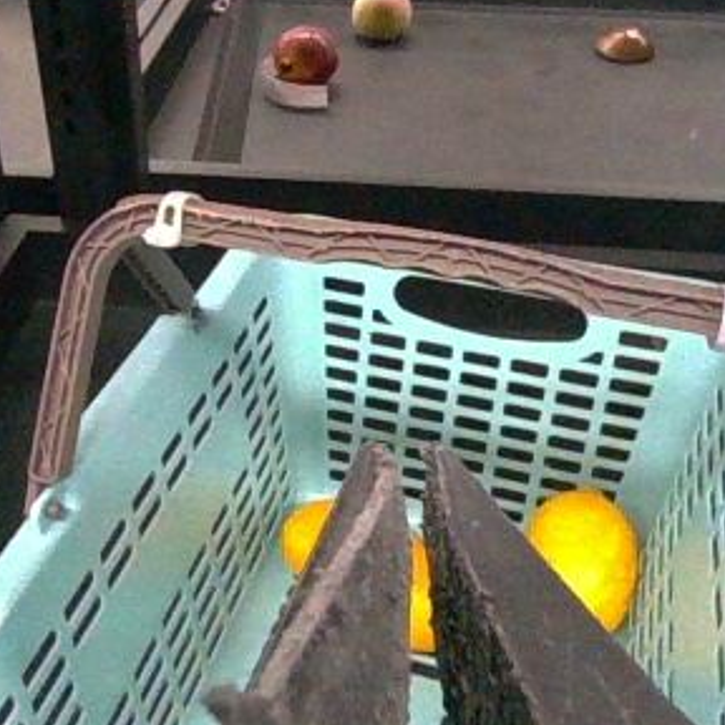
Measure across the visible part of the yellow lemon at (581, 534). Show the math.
Physical size ~ 6.3 cm
Edges: (550, 499), (633, 590)
Apparent size = sqrt((633 - 550)**2 + (590 - 499)**2) = 123 px
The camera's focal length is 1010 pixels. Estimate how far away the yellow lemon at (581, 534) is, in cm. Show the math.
Depth = focal length * physical size / apparent size = 1010 * 6.3 / 123 = 51.7 cm
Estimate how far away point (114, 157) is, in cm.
82.9
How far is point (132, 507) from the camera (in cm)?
42.9
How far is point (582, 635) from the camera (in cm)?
6.9
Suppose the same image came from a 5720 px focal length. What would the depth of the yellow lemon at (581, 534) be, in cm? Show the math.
Depth = focal length * physical size / apparent size = 5720 * 6.3 / 123 = 293.0 cm
